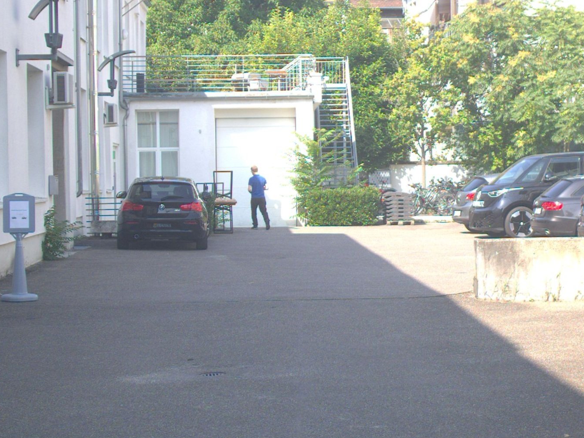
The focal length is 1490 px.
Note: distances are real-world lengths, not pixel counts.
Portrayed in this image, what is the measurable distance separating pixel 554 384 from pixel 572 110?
3948cm

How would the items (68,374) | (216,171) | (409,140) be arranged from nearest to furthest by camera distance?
(68,374), (216,171), (409,140)

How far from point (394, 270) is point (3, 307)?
8.15 meters

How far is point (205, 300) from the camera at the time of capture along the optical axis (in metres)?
17.3

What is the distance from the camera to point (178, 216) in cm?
2865

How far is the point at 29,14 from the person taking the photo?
72.1 ft

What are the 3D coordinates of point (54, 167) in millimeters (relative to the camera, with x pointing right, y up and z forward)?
(-3911, 843, 24678)

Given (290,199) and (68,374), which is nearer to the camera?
(68,374)

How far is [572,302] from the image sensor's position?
15.9 m

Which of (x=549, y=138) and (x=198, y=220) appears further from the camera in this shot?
(x=549, y=138)

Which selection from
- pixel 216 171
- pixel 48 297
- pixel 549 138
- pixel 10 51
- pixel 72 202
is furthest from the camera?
pixel 549 138

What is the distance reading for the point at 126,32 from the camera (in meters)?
43.5

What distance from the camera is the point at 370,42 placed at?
184 ft

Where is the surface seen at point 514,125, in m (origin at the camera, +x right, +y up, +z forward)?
(7.68, 3.20, 51.52)

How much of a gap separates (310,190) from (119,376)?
3363cm

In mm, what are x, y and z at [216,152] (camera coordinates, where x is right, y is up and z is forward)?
(-2264, 1980, 44800)

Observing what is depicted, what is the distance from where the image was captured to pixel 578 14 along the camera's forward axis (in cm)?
5185

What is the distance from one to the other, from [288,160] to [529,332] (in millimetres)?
32108

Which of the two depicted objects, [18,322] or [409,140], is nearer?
[18,322]

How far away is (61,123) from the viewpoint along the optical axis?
24.8 metres

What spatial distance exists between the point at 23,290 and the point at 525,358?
30.4ft

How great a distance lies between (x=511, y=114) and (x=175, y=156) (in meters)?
12.5

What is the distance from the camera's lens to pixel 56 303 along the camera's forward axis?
17.1 metres
